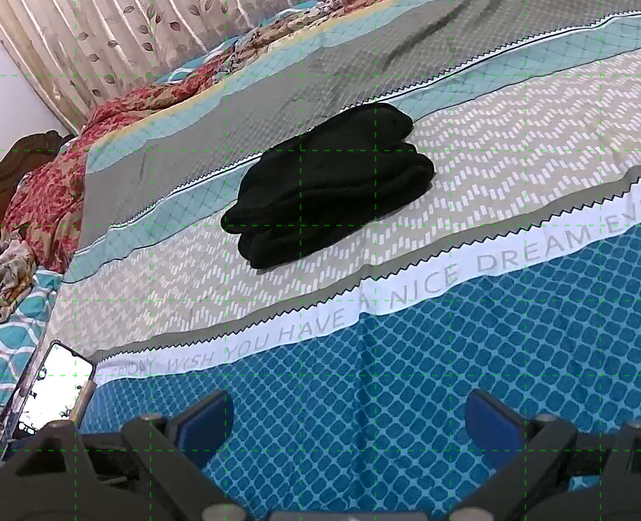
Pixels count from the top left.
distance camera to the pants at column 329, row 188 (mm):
424
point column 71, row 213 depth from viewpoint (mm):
950
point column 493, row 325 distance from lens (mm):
258
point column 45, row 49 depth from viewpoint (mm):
1275
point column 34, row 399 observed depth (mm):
447
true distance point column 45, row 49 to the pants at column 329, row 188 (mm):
1641
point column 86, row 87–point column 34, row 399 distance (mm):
1444
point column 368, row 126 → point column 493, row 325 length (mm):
311
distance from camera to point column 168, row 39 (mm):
1291
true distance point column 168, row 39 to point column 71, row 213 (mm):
756
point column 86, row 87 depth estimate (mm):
1422
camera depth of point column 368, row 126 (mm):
485
